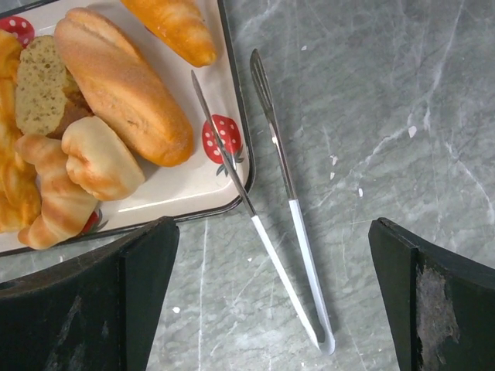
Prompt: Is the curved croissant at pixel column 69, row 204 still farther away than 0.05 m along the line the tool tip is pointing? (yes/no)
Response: yes

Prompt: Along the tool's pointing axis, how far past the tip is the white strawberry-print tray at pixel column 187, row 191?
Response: Approx. 0.136 m.

